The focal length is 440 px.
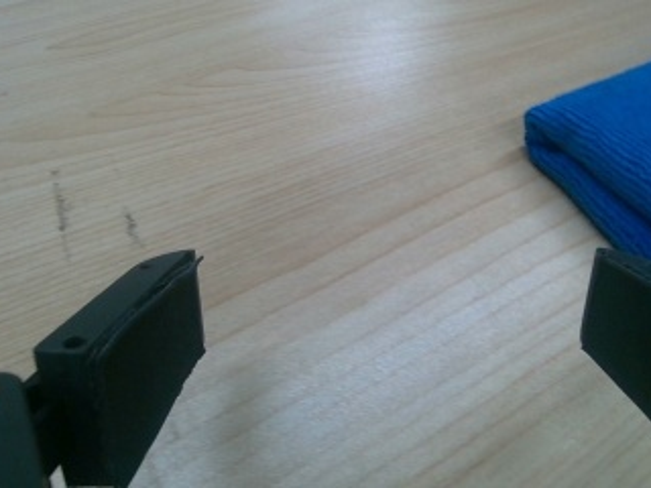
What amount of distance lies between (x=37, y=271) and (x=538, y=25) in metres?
0.239

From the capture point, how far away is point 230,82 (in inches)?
7.55

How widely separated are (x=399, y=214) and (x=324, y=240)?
1.11 inches

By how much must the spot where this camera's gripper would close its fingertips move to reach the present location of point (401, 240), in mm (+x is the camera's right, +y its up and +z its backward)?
(11, 8, -33)

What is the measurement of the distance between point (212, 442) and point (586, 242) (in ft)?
0.430

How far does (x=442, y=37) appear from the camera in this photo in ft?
0.683

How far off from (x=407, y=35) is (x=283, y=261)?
135mm

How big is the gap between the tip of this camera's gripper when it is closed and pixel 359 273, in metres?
0.028

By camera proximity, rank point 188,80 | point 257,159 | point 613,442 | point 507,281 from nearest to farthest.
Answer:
point 613,442 < point 507,281 < point 257,159 < point 188,80

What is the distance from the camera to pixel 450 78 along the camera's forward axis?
0.191 metres

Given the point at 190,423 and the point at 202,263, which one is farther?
the point at 202,263

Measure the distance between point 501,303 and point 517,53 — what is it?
0.131m

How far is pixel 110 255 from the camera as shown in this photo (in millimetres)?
146

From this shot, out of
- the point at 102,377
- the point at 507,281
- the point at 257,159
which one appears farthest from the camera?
the point at 257,159

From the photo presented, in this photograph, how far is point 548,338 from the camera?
0.416 feet

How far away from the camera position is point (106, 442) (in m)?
0.063

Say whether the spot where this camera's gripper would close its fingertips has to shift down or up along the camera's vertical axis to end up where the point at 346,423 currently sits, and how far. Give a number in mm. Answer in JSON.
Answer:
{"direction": "down", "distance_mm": 40}

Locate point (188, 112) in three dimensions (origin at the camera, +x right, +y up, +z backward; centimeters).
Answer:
(-5.6, 5.3, -18.2)

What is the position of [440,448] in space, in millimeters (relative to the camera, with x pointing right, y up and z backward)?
(30, -53, -112)

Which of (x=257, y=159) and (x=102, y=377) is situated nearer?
(x=102, y=377)

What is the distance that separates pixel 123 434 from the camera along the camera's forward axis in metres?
0.067

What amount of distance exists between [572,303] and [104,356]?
0.128 meters

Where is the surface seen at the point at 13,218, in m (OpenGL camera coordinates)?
(-0.106, 0.009, -0.154)

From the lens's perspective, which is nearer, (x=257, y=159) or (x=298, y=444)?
(x=298, y=444)

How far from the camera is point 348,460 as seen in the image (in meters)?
0.111

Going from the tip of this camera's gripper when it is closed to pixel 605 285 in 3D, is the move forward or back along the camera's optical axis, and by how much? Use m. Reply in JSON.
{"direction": "back", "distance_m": 0.030}

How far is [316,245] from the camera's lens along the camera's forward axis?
0.480 ft
